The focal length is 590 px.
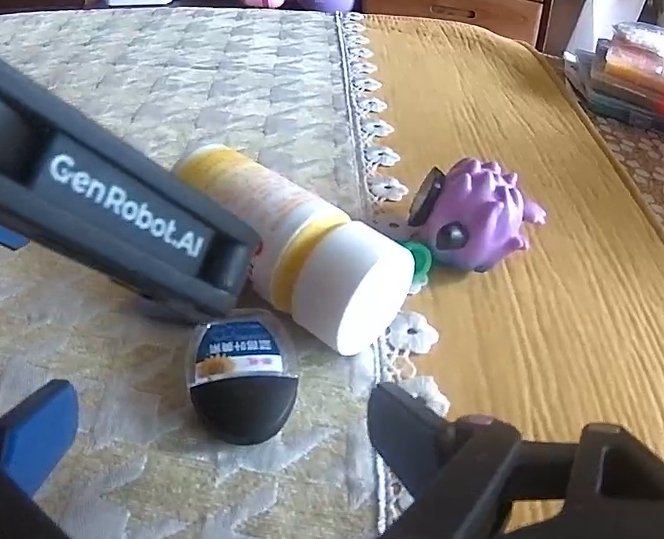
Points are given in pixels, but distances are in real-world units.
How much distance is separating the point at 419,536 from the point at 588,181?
1.110 ft

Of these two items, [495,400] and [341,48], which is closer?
[495,400]

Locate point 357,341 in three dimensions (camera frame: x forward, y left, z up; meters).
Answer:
(0.216, -0.010, -0.026)

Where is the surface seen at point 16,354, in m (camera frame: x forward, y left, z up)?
(0.206, 0.123, -0.035)

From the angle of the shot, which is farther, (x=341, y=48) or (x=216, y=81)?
(x=341, y=48)

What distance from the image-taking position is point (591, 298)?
26.6cm

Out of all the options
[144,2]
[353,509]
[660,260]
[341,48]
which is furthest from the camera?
[144,2]

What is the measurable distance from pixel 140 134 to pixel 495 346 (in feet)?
0.802

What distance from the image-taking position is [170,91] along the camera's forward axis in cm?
39.5

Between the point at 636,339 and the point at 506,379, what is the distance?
7.8cm

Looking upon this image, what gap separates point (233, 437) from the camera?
0.186 m

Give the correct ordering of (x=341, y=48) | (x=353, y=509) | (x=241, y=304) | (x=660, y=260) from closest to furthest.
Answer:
(x=353, y=509), (x=241, y=304), (x=660, y=260), (x=341, y=48)

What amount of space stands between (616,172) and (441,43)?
23.0cm

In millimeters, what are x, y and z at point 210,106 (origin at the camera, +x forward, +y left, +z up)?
(379, 79, 110)

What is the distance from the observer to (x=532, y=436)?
8.02 inches

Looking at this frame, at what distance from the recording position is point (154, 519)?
6.47 inches

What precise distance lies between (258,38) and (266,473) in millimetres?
414

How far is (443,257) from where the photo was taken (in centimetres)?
25.3

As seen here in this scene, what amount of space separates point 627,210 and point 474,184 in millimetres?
149

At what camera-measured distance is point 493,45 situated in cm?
51.8

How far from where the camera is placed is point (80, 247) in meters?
0.088

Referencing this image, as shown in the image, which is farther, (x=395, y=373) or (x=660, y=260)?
(x=660, y=260)

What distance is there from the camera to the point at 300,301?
0.681 ft
